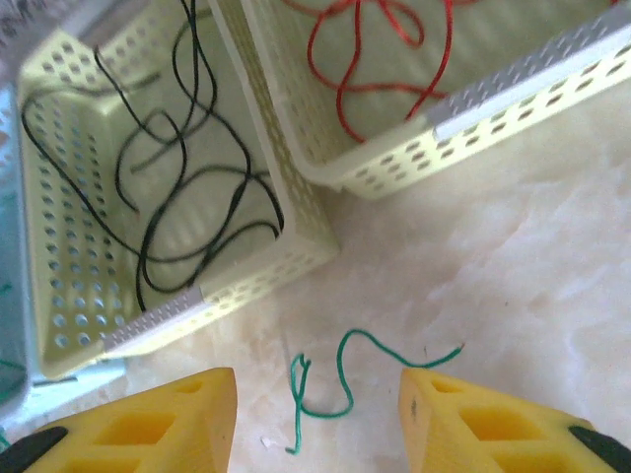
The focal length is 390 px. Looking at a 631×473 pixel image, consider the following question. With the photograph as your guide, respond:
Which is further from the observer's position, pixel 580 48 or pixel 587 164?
pixel 587 164

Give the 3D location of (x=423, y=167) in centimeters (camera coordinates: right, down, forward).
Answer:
(6.3, -4.3, 22.8)

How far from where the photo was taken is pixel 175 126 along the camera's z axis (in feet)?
1.150

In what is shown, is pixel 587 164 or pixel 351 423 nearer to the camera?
pixel 587 164

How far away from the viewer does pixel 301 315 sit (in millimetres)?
269

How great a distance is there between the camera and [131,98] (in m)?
0.402

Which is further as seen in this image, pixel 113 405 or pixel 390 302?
pixel 390 302

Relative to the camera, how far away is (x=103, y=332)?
0.298 metres

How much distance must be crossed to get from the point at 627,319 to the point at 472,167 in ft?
0.369

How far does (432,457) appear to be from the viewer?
7.1 centimetres

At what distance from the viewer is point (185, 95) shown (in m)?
0.363

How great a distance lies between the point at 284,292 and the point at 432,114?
0.162 metres

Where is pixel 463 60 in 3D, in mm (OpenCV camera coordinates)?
(95, -116, 248)

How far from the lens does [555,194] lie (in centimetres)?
21.4

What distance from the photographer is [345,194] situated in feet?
0.890

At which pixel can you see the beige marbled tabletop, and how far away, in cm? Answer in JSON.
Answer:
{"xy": [523, 325], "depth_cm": 20.9}

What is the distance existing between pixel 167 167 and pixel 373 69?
0.661 feet

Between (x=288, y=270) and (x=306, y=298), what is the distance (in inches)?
1.28
